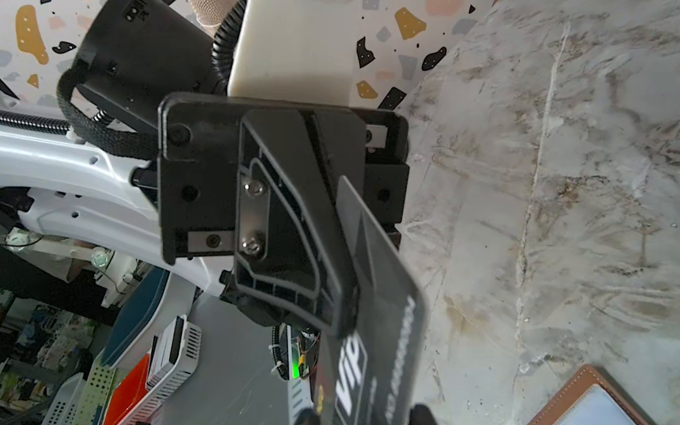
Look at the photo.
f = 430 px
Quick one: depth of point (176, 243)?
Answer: 7.0 in
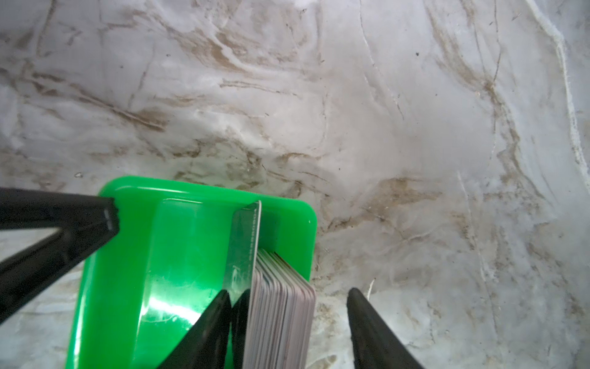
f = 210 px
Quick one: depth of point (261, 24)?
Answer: 5.9 in
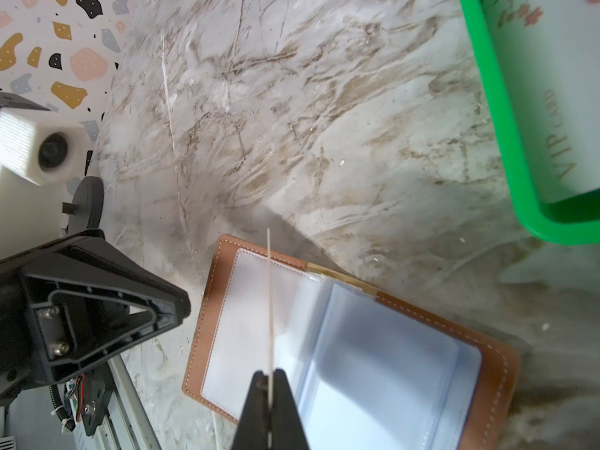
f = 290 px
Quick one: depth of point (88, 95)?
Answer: 20.2 in
